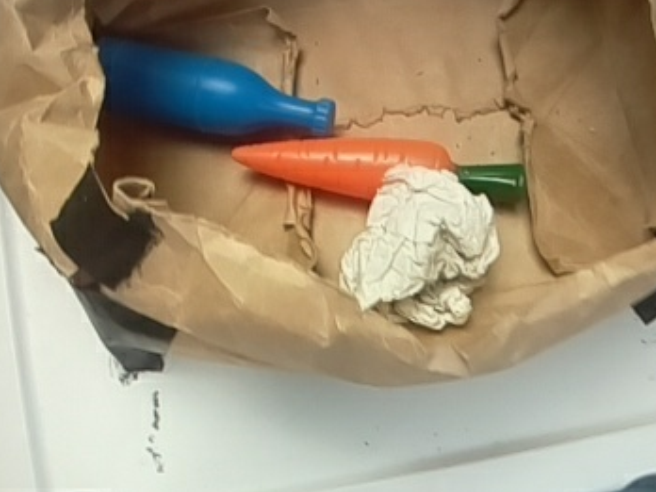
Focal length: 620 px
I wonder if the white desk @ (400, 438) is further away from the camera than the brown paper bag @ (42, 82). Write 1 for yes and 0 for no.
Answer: 1
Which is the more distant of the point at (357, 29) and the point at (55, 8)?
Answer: the point at (357, 29)
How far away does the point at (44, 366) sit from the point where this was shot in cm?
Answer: approximately 28.9 centimetres
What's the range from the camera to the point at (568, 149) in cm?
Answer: approximately 29.0 centimetres
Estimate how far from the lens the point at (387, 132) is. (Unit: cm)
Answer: approximately 30.2 centimetres
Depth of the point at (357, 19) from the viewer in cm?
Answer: approximately 31.4 centimetres
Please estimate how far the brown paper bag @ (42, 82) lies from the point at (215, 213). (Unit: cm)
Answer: approximately 10.5 centimetres
